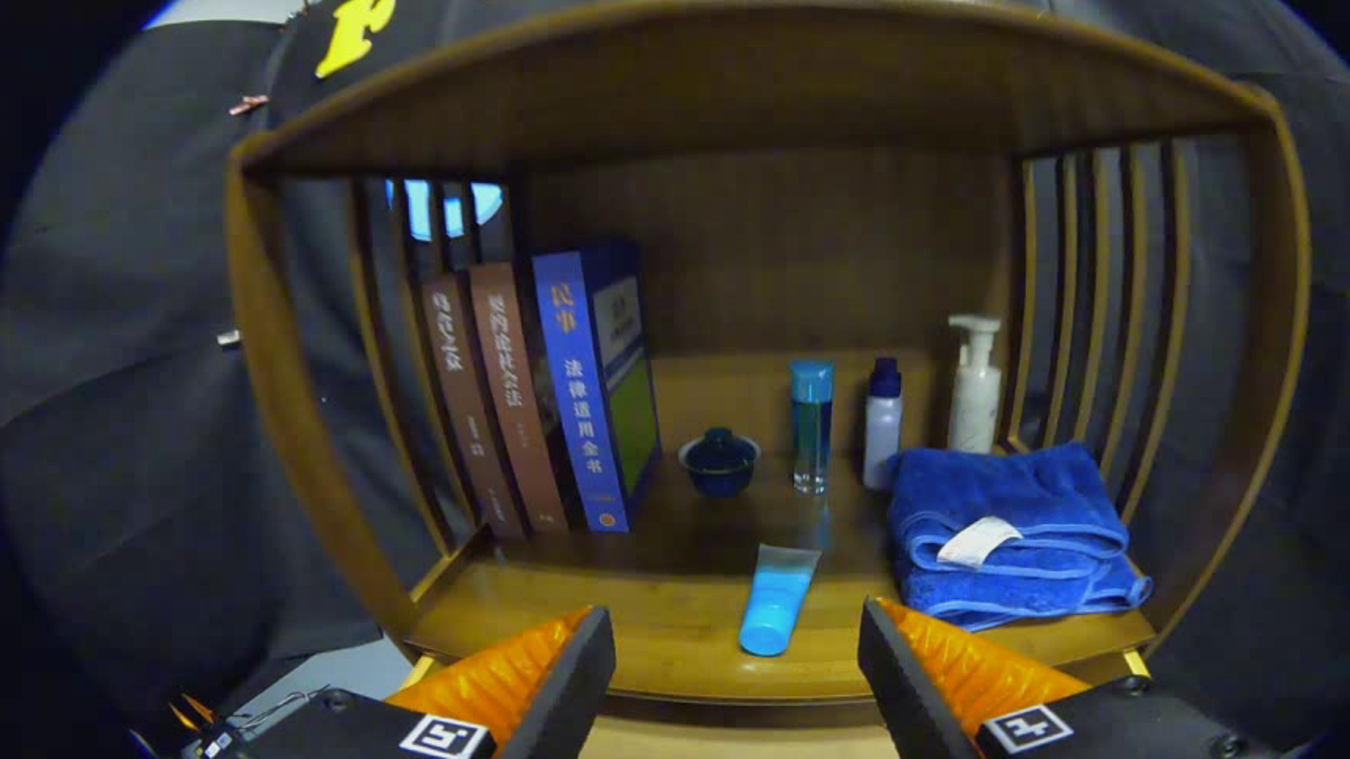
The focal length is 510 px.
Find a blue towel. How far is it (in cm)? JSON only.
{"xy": [1054, 570], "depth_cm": 25.9}
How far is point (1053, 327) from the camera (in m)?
0.424
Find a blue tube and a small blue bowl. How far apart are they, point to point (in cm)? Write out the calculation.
Blue tube: pixel (782, 575), depth ≈ 34.5 cm
Small blue bowl: pixel (719, 457), depth ≈ 45.8 cm
Gap in the image plane ≈ 9.7 cm
Depth gap = 45.8 − 34.5 = 11.3 cm
Total distance = √(gap in the image plane² + depth gap²) = √(9.7² + 11.3²) = 14.9 cm
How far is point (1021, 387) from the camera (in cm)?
47.9
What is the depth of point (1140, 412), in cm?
27.7
